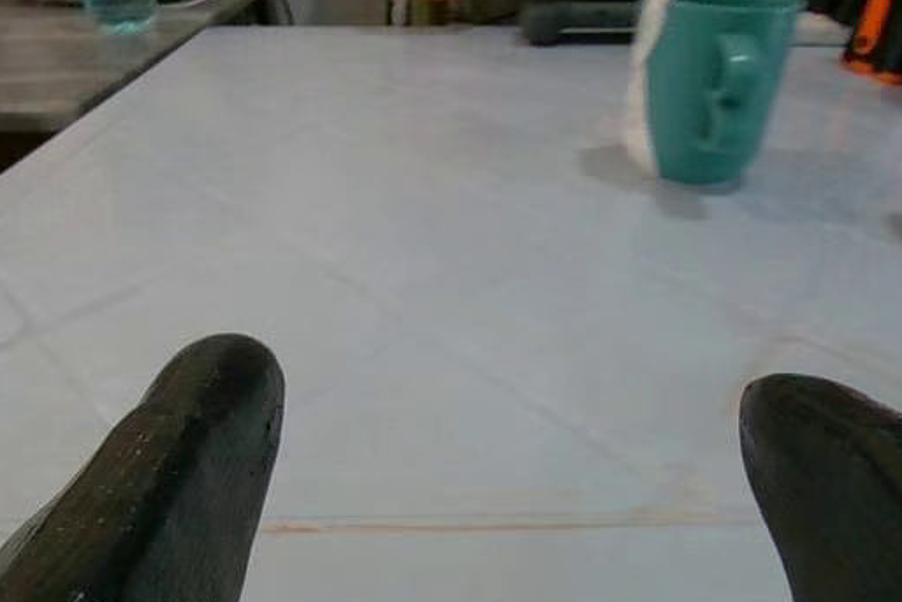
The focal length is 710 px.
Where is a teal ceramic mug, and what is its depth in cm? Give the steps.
Location: (711, 46)
Edges: (632, 73), (774, 93)
Size in pixels = sqrt((774 - 632)^2 + (93 - 73)^2) = 143 px
Physical size ≈ 6.7 cm
Distance from the camera = focal length * physical size / size in pixels = 710 * 6.7 / 143 = 33.3 cm
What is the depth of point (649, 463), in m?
0.20
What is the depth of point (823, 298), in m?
0.29
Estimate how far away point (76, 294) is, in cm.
27.8
